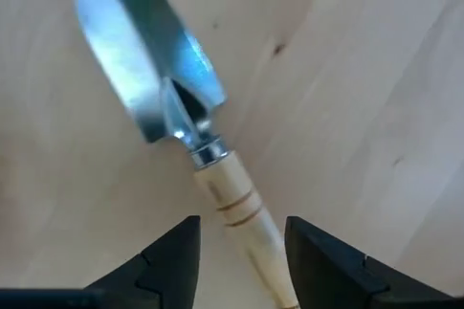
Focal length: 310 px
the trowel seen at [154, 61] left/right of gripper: Left
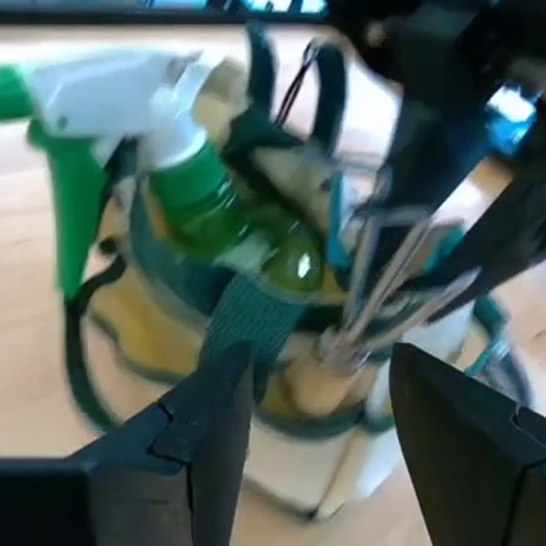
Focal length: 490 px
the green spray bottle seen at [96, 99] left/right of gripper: Left
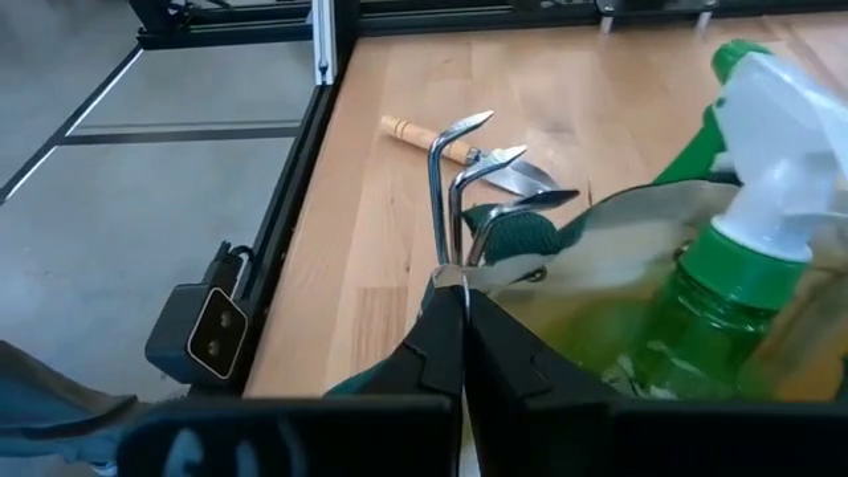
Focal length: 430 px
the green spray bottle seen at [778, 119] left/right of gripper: Right
